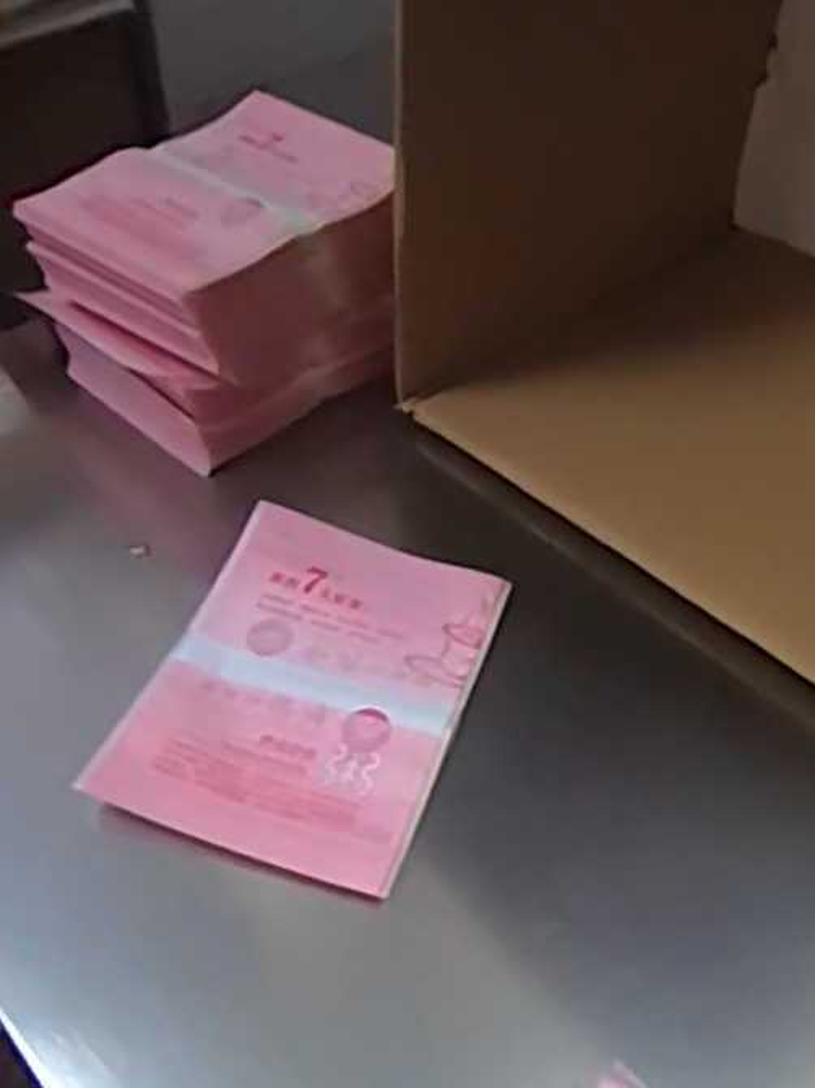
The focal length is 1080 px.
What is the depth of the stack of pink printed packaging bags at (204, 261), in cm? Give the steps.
Edge pixels: (54, 328), (395, 156)
True span ≈ 20.3 cm
Apparent span = √((395 - 54)² + (328 - 156)²) = 382 px
Distance from the camera = focal length × true span / apparent span = 1080 × 20.3 / 382 = 57.4 cm
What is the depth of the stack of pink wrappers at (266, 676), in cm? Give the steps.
Edge pixels: (358, 534), (230, 853)
True span ≈ 14.4 cm
Apparent span = √((358 - 230)² + (853 - 534)²) = 344 px
Distance from the camera = focal length × true span / apparent span = 1080 × 14.4 / 344 = 45.2 cm
